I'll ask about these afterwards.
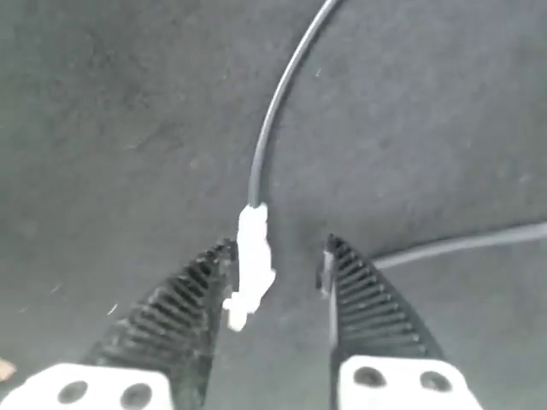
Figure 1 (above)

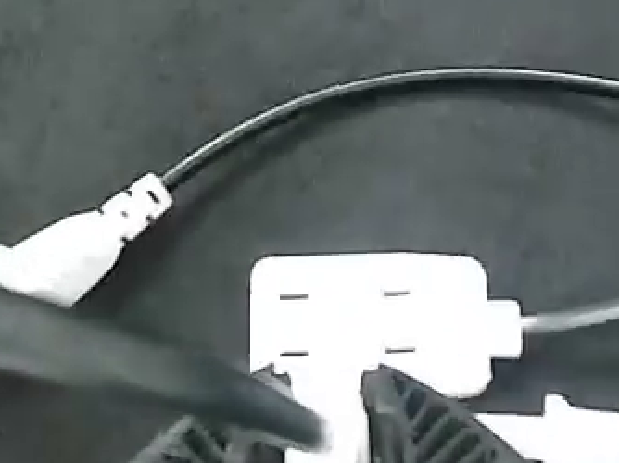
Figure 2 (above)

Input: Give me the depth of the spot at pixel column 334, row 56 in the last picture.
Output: 8.4 inches.
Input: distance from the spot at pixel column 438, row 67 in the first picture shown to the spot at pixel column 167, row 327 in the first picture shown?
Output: 4.5 inches.
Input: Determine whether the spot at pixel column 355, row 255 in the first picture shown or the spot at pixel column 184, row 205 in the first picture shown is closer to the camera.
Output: The spot at pixel column 355, row 255 in the first picture shown.
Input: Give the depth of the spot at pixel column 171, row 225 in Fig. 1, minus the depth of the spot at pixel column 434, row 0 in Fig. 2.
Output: -2.2 inches.
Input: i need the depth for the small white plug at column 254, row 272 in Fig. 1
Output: 6.4 inches.
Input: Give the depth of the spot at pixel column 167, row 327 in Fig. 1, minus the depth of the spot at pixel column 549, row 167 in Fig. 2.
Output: -4.3 inches.
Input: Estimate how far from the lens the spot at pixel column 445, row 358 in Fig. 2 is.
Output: 6.7 inches.
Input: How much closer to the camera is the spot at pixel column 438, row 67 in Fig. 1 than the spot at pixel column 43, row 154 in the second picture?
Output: 3.3 inches.
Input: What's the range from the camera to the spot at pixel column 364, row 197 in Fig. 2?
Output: 8.0 inches.
